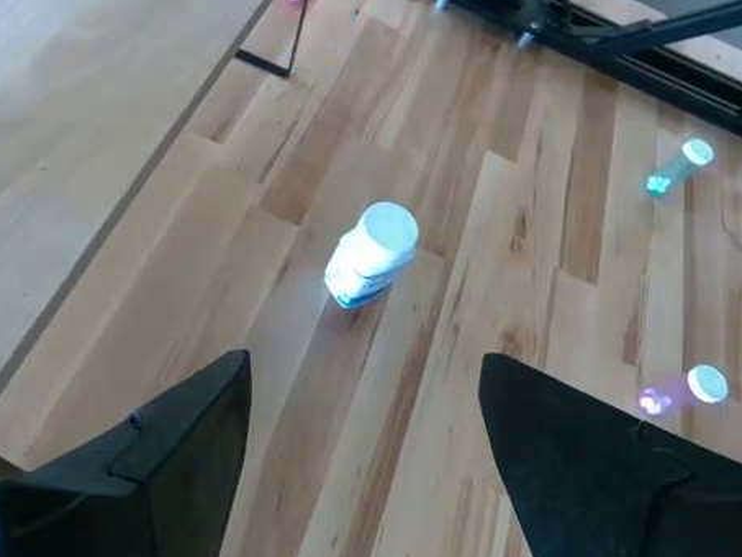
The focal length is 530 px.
The remaining forward travel before the fingers are even with the white cap at (x=708, y=385) is 23.7 centimeters.
The remaining forward travel before the fingers are even with the white bottle at (x=374, y=254) is 23.6 centimeters.
I need to move sideways to line up with the white cap at (x=708, y=385), and the move is 26.4 centimeters right.
